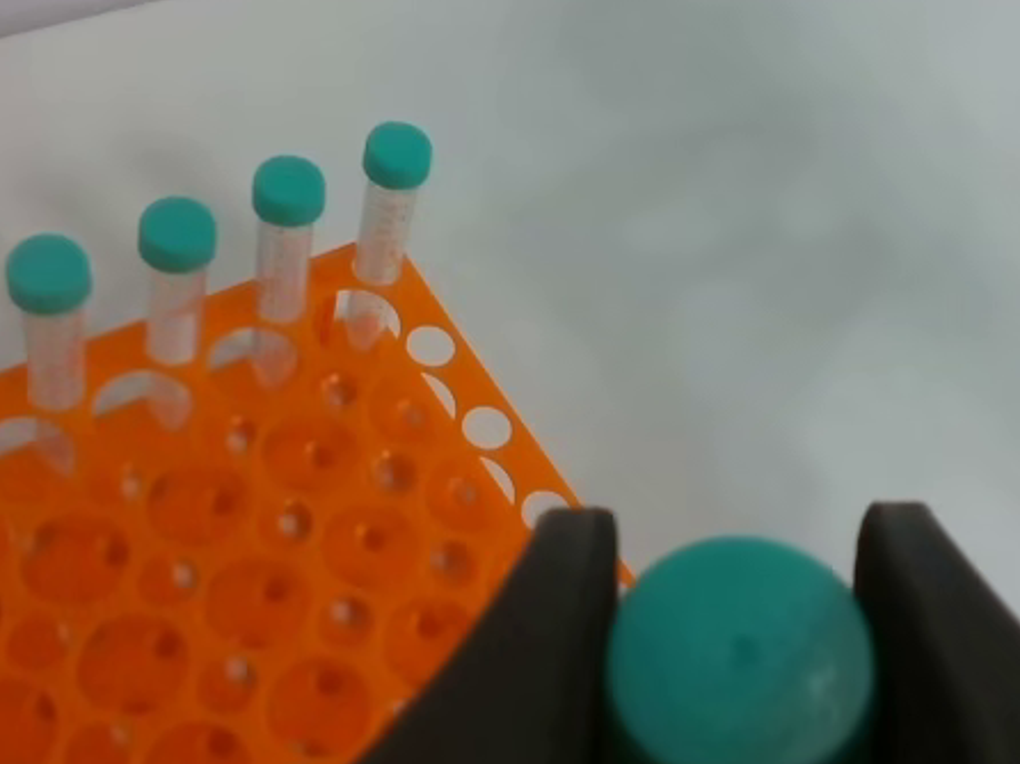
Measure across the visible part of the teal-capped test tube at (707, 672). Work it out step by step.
Actual span ≈ 2.1 cm
Edges: (607, 672), (877, 672)
Span in the image = 877 - 607 = 270 px
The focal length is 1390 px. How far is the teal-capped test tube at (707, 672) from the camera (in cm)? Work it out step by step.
Distance from the camera = focal length × actual span / span in the image = 1390 × 2.1 / 270 = 10.8 cm
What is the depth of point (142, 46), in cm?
54.8
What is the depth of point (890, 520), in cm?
11.7
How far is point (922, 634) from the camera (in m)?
0.10
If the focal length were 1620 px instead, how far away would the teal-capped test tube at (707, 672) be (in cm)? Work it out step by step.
Distance from the camera = focal length × actual span / span in the image = 1620 × 2.1 / 270 = 12.6 cm
